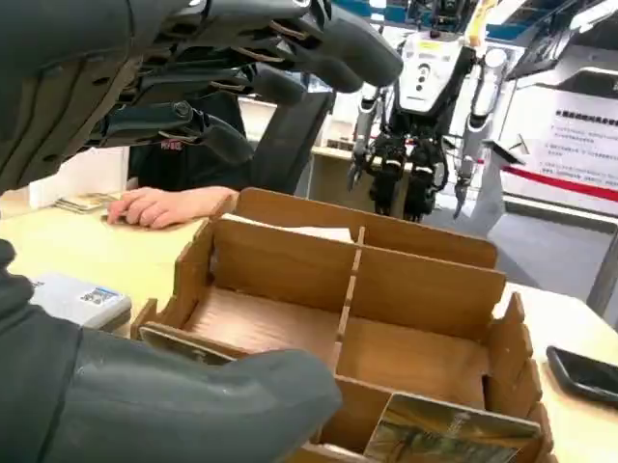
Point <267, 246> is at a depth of 0.317 m.
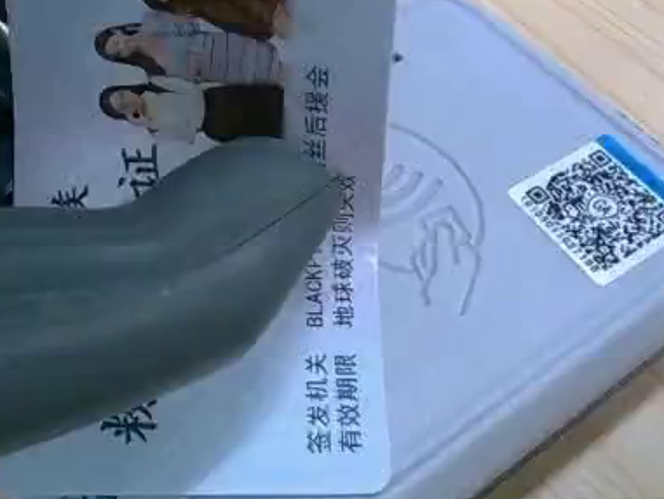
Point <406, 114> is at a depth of 0.172 m.
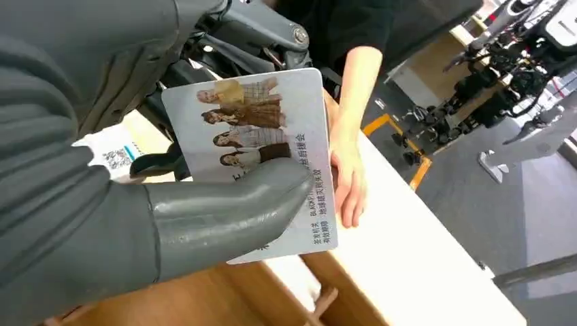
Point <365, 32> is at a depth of 0.610 m.
